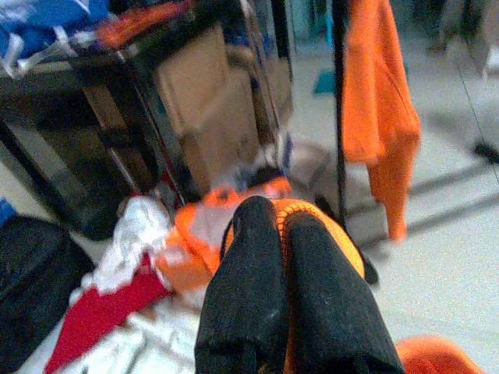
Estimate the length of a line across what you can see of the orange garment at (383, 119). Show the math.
Physical size ≈ 14.7 cm
Endpoints: (342, 119), (419, 119)
Size in pixels = 419 − 342 = 77 px
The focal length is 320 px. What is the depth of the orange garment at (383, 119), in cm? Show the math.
Depth = focal length × physical size ÷ size in pixels = 320 × 14.7 ÷ 77 = 61.1 cm
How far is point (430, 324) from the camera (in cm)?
73.8
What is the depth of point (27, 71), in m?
0.780
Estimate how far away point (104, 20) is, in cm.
90.5
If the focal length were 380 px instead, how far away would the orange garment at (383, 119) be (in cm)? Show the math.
Depth = focal length × physical size ÷ size in pixels = 380 × 14.7 ÷ 77 = 72.5 cm
